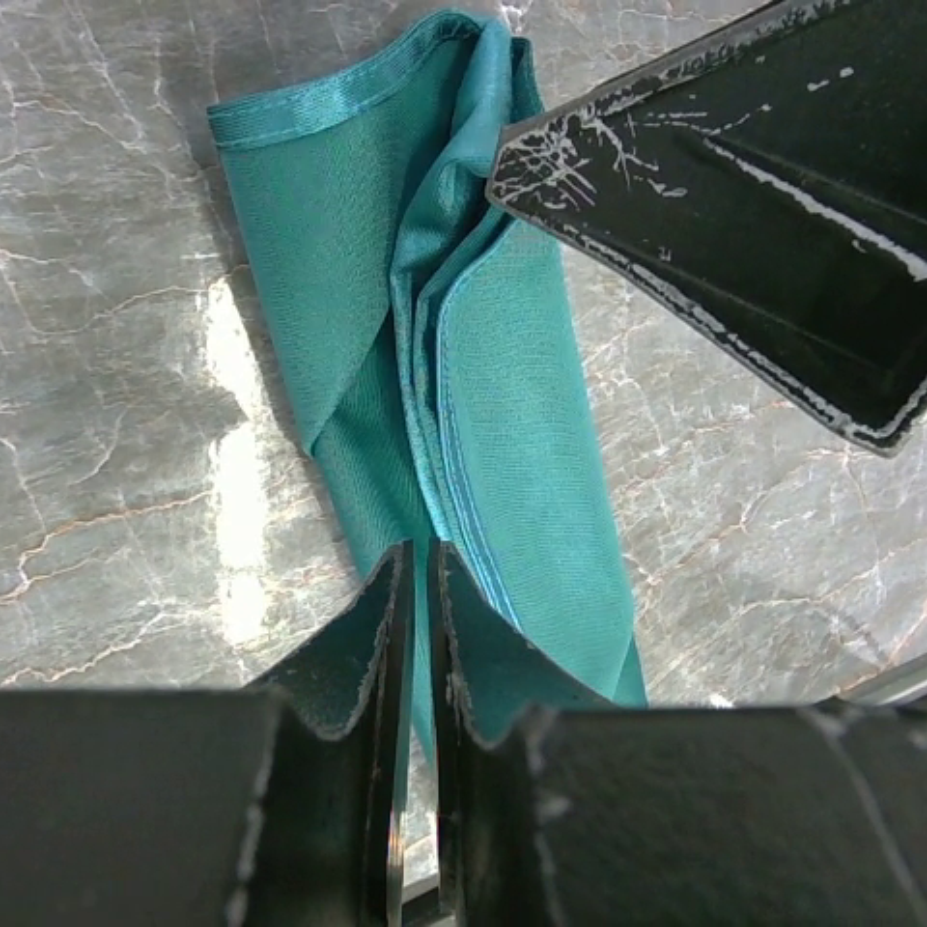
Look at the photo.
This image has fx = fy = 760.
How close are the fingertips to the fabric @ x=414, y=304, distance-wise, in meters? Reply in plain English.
The fabric is 0.066 meters away.

